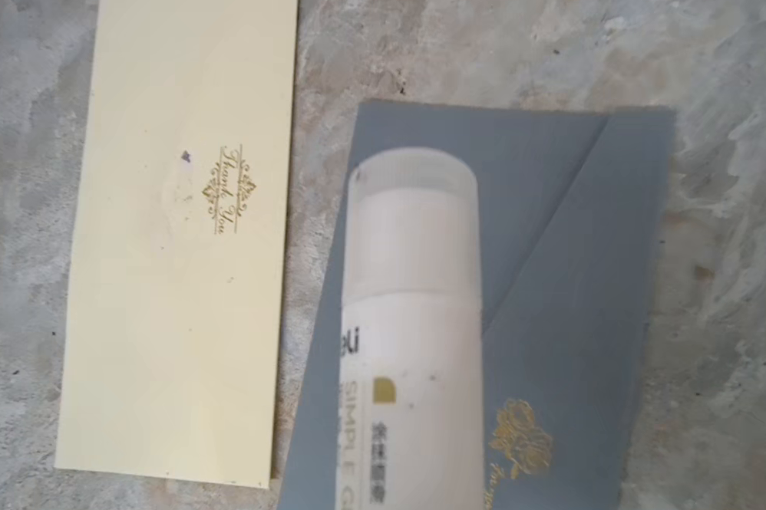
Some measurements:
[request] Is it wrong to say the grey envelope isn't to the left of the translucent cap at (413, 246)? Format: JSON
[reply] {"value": "no"}
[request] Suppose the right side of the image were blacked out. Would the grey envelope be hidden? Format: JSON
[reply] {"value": "yes"}
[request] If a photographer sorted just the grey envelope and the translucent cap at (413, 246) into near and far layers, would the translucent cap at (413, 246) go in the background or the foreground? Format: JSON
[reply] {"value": "the foreground"}
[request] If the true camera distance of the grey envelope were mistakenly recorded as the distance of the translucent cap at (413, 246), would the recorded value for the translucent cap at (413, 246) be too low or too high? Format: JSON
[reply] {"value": "too high"}
